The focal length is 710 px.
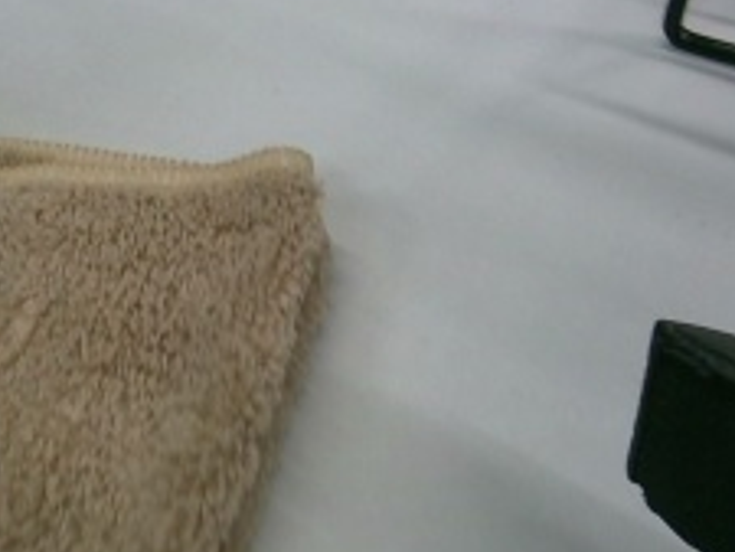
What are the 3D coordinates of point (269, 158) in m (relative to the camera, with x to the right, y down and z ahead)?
(-0.022, -0.027, 0.160)

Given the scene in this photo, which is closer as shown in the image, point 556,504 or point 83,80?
point 556,504

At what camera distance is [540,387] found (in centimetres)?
14.4

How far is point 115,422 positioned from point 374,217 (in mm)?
76

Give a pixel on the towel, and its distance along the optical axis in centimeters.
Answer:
(112,338), 14.0 centimeters

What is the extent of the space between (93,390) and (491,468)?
0.256 ft

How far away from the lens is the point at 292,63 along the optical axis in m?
0.20

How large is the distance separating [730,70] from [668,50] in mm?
15

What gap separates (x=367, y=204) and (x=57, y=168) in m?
0.08

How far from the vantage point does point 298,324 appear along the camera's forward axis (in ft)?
0.47

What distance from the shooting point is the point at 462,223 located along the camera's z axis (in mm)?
167

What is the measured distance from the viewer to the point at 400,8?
211 millimetres

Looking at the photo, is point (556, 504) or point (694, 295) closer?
point (556, 504)

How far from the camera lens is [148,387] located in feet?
0.44

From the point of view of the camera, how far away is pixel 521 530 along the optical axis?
0.13m

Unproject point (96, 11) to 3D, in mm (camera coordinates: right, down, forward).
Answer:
(-90, -88, 227)

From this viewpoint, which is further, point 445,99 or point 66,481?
point 445,99

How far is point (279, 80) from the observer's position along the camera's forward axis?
0.20 metres
